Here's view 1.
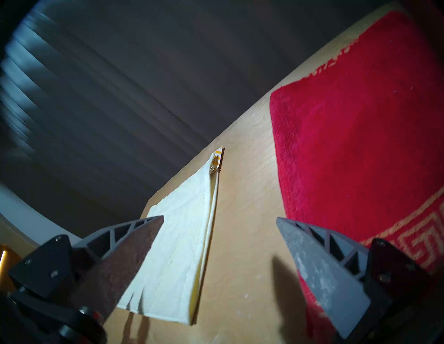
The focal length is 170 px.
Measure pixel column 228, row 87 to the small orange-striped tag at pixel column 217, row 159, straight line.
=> 688 millimeters or so.
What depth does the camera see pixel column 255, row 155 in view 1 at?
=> Approximately 284 millimeters.
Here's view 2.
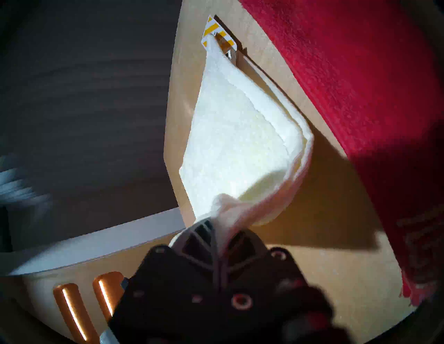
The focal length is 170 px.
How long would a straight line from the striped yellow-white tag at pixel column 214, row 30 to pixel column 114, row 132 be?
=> About 1266 millimeters.
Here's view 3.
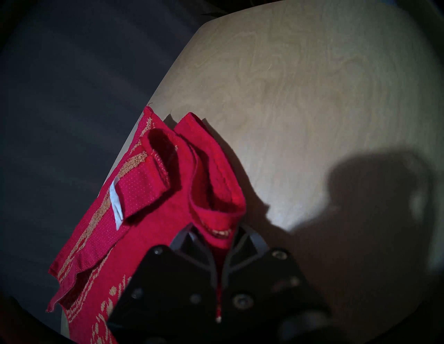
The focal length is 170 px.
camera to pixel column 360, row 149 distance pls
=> Somewhere near 85 millimeters.
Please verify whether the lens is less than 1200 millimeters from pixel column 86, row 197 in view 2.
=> no
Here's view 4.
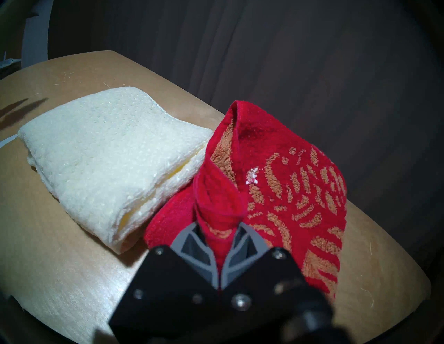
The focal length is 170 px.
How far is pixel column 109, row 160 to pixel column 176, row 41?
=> roughly 1088 millimeters
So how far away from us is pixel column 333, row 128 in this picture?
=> I'd estimate 701 millimeters.
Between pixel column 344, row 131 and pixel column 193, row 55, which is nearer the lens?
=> Closer: pixel column 344, row 131
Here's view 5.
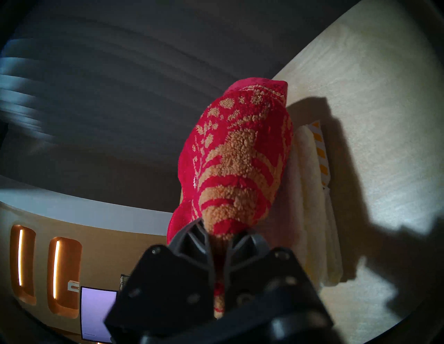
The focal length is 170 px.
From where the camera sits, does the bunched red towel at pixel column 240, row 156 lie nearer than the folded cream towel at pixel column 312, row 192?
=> yes
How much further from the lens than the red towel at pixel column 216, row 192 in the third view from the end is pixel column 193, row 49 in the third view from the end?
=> About 148 millimeters.
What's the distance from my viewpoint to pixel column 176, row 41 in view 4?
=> 906 millimeters, roughly.
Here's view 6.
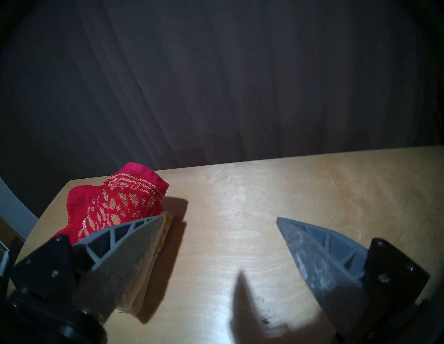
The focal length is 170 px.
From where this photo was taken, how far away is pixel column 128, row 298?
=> Roughly 180 millimeters.
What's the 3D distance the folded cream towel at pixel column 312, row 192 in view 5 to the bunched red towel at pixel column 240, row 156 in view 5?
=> Estimated: 82 millimeters.
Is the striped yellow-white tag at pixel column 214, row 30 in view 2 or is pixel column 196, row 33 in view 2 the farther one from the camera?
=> That would be pixel column 196, row 33 in view 2.
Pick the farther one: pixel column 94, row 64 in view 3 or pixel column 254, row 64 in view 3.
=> My answer is pixel column 94, row 64 in view 3.
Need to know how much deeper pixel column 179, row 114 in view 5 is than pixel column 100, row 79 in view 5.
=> My estimate is 283 millimeters.
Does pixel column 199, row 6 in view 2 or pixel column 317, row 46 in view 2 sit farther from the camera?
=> My answer is pixel column 199, row 6 in view 2.
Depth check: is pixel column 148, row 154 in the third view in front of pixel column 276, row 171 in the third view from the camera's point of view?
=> no
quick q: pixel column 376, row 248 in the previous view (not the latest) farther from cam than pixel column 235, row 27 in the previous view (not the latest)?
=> no
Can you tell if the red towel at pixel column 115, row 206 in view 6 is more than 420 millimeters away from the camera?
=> no
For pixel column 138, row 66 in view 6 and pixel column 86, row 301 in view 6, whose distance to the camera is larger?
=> pixel column 138, row 66 in view 6
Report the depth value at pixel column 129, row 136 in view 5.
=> I'd say 1442 millimeters.
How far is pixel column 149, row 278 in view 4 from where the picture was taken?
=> About 61 millimeters from the camera.
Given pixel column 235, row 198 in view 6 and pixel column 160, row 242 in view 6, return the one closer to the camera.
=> Pixel column 160, row 242 in view 6, I think.
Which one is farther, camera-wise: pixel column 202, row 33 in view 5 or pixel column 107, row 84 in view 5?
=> Pixel column 107, row 84 in view 5 is further.
